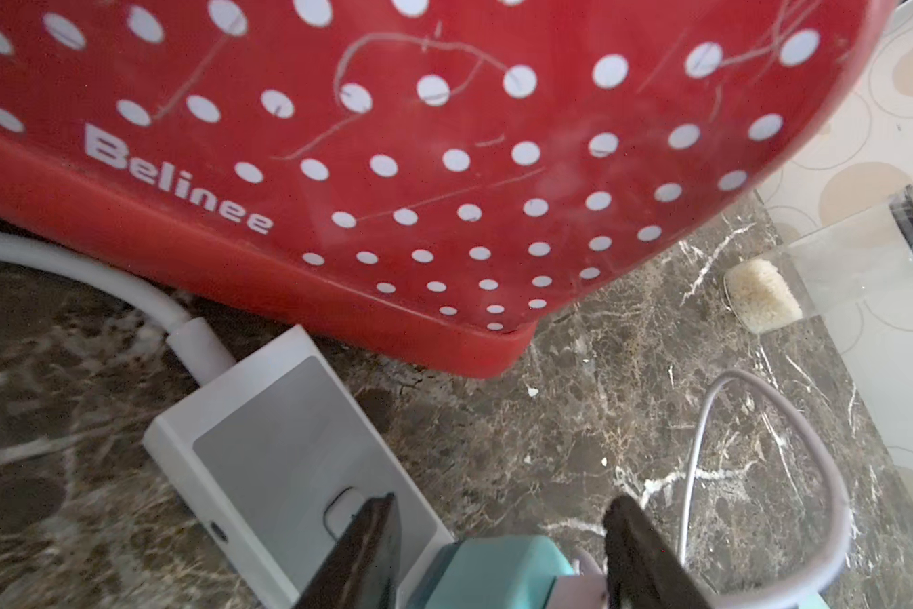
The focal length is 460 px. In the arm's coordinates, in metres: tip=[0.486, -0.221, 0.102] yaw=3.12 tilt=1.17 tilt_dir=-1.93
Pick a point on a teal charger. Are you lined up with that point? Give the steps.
Teal charger: pixel (495, 598)
Going straight down, the gripper lands at: (342, 545)
Error right in the picture ≈ 0.014 m
Error up in the picture ≈ -0.013 m
Picture right, in the arm's axes = (cos(yaw), sin(yaw)) = (cos(3.12), sin(3.12)) = (-1.000, 0.022)
Picture up, in the arm's axes = (-sin(yaw), cos(yaw)) = (-0.022, -1.000)
Move = error right * picture right + error up * picture up = 0.014 * (-1.000, 0.022) + (-0.013) * (-0.022, -1.000) = (-0.014, 0.013) m
New position = tip + move = (0.486, -0.221) + (-0.014, 0.013) = (0.472, -0.208) m
Distance to move = sqrt((-0.014)^2 + 0.013^2) = 0.019 m
Lined up (within 0.02 m)? 0.019 < 0.02, so yes
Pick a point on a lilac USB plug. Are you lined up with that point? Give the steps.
Lilac USB plug: pixel (580, 608)
Going straight down, the gripper lands at: (342, 545)
Error right in the picture ≈ 0.027 m
Error up in the picture ≈ -0.014 m
Picture right, in the arm's axes = (cos(yaw), sin(yaw)) = (cos(3.12), sin(3.12)) = (-1.000, 0.022)
Picture up, in the arm's axes = (-sin(yaw), cos(yaw)) = (-0.022, -1.000)
Move = error right * picture right + error up * picture up = 0.027 * (-1.000, 0.022) + (-0.014) * (-0.022, -1.000) = (-0.027, 0.015) m
New position = tip + move = (0.486, -0.221) + (-0.027, 0.015) = (0.459, -0.206) m
Distance to move = sqrt((-0.027)^2 + 0.015^2) = 0.031 m
Lined up (within 0.02 m)? 0.031 >= 0.02, so no
